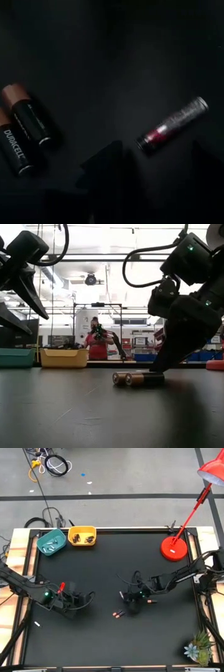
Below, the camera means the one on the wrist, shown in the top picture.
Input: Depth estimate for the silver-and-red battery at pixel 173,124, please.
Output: 10.8 centimeters or so.
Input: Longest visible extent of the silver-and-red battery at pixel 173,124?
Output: close to 4.4 centimeters
